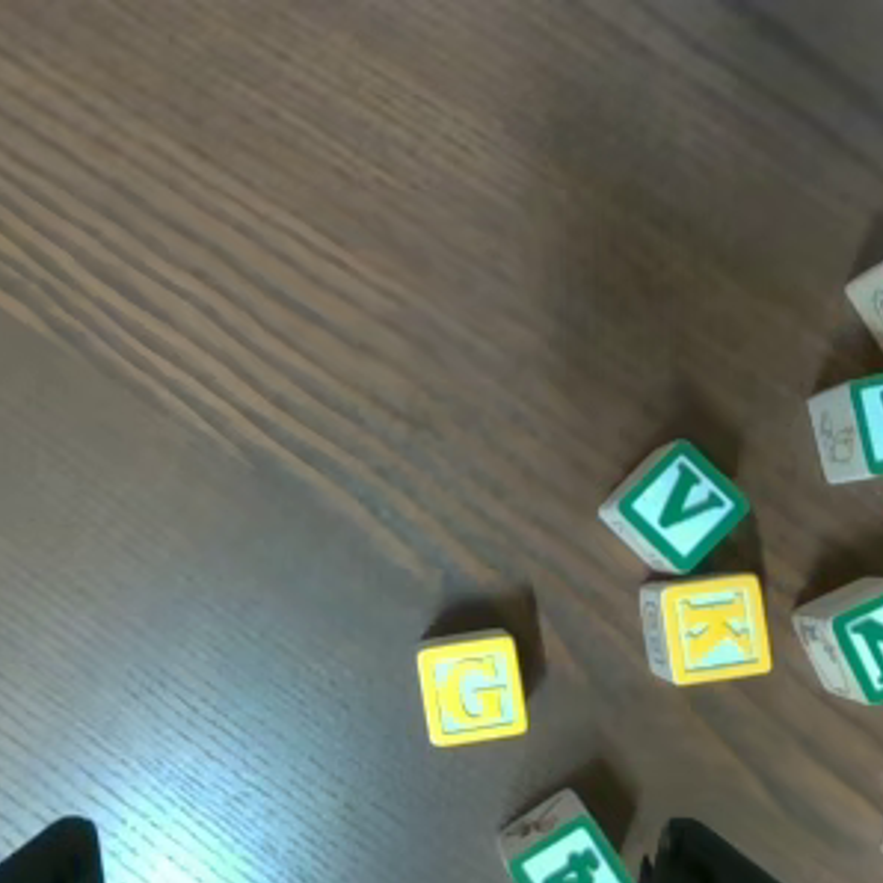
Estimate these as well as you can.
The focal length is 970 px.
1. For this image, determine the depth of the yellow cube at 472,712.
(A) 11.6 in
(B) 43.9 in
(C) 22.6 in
(A)
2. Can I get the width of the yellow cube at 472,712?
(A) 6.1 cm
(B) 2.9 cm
(B)
